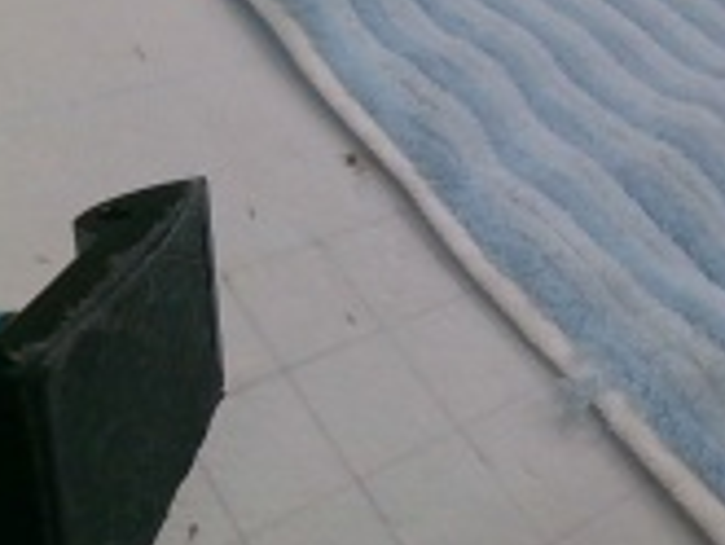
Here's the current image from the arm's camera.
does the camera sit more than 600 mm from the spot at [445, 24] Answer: no
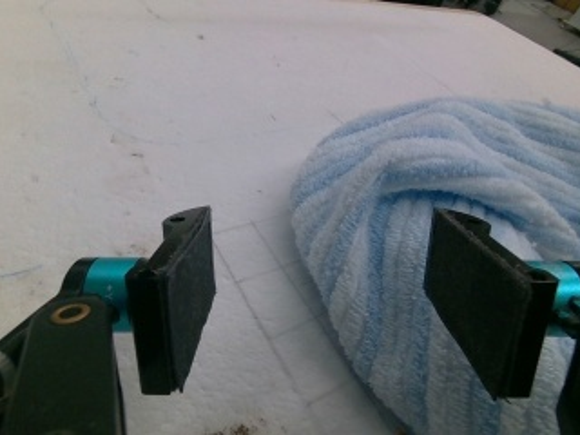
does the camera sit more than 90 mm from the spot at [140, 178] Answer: yes
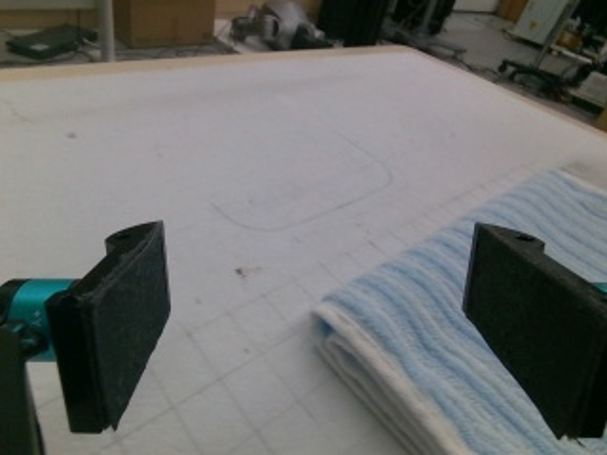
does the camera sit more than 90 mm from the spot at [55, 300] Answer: no
